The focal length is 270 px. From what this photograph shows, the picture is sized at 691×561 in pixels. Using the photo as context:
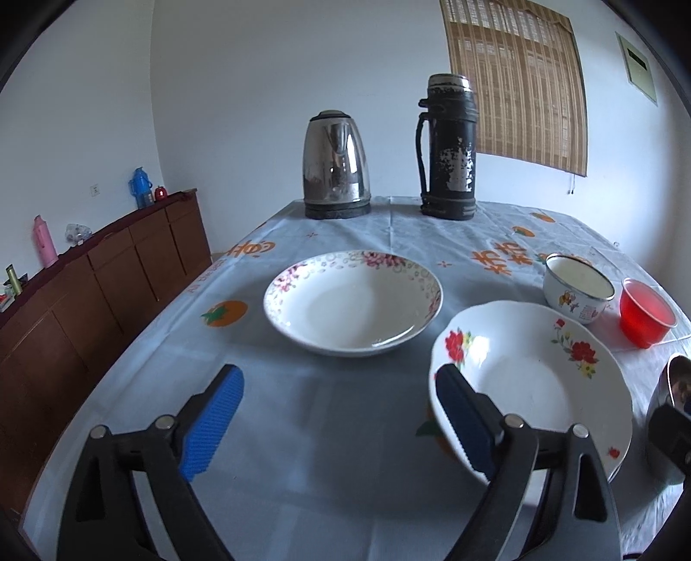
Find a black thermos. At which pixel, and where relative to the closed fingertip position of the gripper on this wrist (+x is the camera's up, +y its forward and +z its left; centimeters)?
(447, 146), offset (34.1, 31.8, -22.7)

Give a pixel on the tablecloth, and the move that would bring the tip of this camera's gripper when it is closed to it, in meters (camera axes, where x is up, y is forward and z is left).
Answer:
[324,453], offset (-0.067, 0.017, 0.008)

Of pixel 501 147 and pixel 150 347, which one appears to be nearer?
pixel 150 347

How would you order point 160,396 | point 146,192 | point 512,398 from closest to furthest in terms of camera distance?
point 512,398
point 160,396
point 146,192

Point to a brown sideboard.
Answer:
(99, 276)

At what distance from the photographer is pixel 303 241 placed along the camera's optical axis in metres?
0.462

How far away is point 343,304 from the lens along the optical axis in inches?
11.27

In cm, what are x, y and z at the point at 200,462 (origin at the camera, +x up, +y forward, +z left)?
(-5.4, 6.4, 4.4)

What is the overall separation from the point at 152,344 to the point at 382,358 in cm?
25.0

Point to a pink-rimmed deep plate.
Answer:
(352, 302)

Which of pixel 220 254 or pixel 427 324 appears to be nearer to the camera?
pixel 427 324

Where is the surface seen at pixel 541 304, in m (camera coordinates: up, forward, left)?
(-0.011, 0.253, -0.249)

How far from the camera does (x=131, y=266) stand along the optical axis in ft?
4.774

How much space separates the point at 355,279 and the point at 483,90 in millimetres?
1913

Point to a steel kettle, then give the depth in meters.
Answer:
(336, 166), 0.520 meters

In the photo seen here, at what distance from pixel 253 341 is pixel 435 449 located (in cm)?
18.6

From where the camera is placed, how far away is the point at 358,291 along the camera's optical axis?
306 millimetres

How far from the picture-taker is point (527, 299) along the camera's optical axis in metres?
0.264

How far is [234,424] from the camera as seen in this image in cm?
16.7

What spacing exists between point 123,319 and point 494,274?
2.047 metres

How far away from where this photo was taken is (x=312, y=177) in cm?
54.4

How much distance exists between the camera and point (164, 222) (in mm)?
1727
